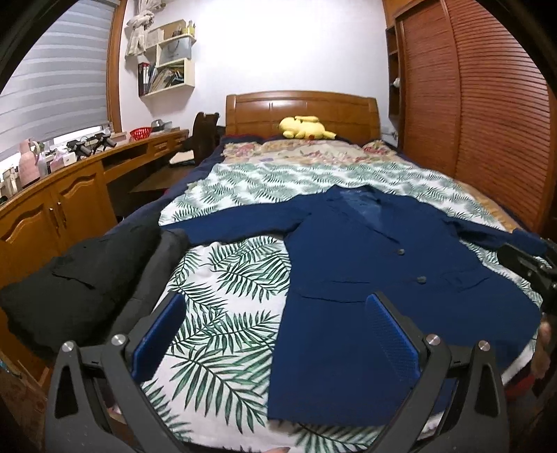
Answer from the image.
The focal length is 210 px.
The camera is separated from pixel (318, 336) by 23.2cm.
The distance from the camera to pixel (426, 114) is 109.3cm.
In camera coordinates, pixel (107, 229) has a depth of 90.8cm.
